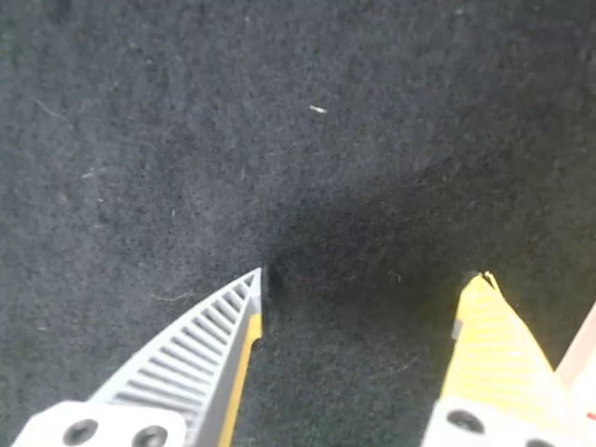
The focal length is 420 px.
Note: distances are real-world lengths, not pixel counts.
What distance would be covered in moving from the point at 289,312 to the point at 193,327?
38 millimetres

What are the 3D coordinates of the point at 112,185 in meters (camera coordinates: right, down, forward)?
(-0.048, -0.009, 0.116)

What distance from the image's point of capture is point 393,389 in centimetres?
13.7

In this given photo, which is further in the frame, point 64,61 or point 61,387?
point 61,387

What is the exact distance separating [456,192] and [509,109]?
0.97 inches

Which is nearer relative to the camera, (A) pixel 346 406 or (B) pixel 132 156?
(B) pixel 132 156

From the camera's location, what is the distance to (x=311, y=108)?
0.110 metres

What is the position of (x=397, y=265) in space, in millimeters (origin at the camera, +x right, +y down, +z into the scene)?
(32, 14, 123)

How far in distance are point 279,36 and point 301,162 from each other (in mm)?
32

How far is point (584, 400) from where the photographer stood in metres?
0.133

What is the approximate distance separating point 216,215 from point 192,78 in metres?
0.037

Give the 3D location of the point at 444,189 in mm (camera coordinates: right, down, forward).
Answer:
(43, -8, 116)

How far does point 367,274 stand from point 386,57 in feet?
0.195

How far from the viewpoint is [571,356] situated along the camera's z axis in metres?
0.130

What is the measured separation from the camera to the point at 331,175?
0.378 ft

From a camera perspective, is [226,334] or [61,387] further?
[61,387]

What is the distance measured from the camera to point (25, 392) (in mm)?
138

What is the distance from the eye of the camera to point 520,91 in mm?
108

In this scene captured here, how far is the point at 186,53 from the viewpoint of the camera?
106 millimetres

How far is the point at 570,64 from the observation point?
10.6 cm

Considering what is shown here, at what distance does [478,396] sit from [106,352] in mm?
106
